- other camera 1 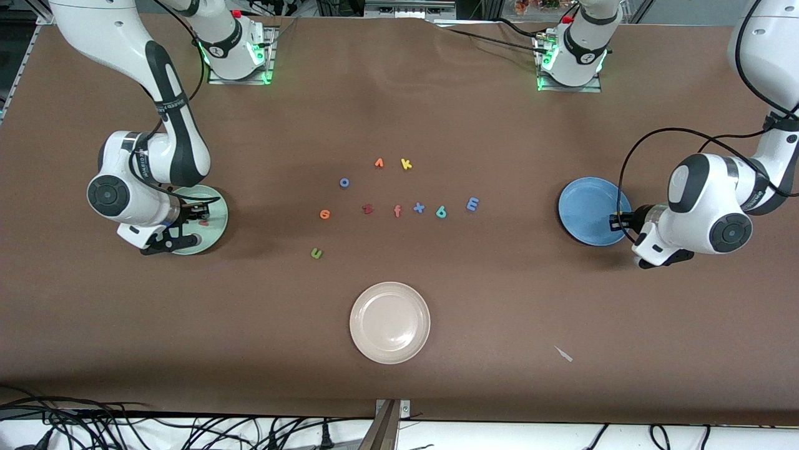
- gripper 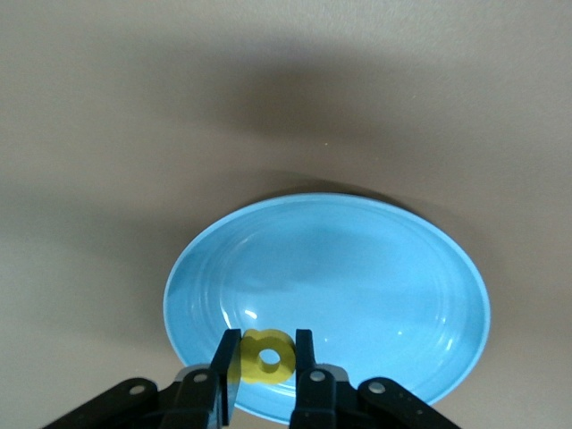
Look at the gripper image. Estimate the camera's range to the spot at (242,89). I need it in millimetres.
Depth: 172 mm.
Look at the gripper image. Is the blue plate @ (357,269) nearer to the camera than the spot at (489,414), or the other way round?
That would be the blue plate @ (357,269).
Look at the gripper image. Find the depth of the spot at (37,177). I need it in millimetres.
I'd say 205 mm.
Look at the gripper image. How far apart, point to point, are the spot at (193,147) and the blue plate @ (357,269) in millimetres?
Estimated: 121 mm.
